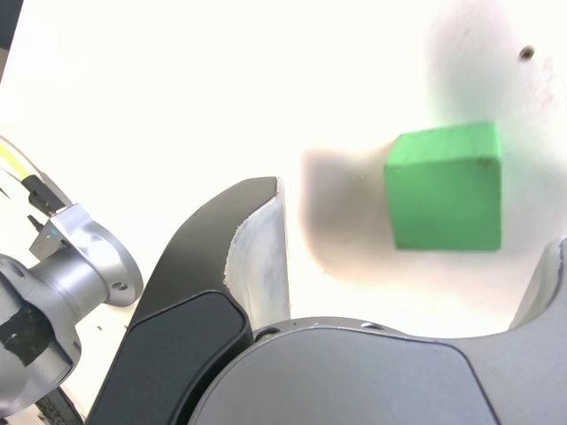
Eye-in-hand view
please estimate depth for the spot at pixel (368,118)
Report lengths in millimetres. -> Close to 168 millimetres.
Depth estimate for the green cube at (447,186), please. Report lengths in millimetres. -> Maybe 126 millimetres.
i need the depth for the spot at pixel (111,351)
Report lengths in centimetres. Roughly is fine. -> The spot at pixel (111,351) sits about 47 centimetres away.
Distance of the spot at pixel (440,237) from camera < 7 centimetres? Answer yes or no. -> No.
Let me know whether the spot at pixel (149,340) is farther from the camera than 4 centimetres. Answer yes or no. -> Yes.
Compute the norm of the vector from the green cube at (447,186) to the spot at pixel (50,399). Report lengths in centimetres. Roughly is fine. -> It comes to 88 centimetres.
